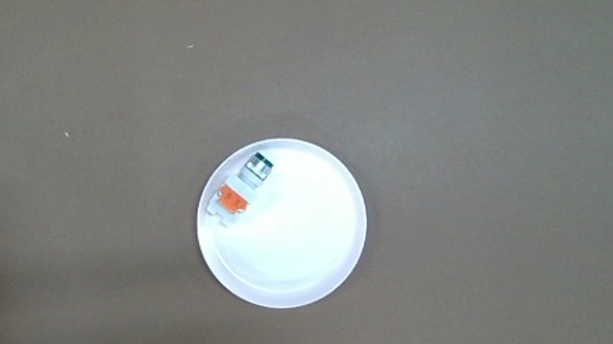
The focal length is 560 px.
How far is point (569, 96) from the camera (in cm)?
59.9
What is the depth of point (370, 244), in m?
0.620
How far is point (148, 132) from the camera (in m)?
0.611
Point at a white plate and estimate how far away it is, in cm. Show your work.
Pixel: (294, 245)
Edge pixels: (282, 138), (282, 307)
Size in pixels = 307 − 138 = 169 px
Physical size ≈ 18.5 cm
Depth = focal length × physical size ÷ size in pixels = 560 × 18.5 ÷ 169 = 61.3 cm
